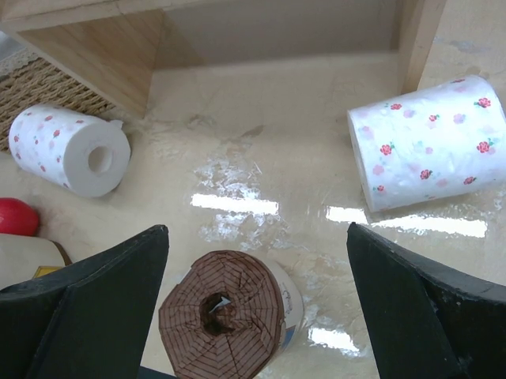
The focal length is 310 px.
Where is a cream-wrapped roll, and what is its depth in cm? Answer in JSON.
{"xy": [429, 144], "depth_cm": 26.0}
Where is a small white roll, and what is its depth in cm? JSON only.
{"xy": [73, 149], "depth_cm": 39.2}
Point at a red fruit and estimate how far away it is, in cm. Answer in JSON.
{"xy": [18, 217], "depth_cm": 47.0}
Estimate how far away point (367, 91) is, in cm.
39.3
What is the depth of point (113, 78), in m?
0.429
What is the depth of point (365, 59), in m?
0.402
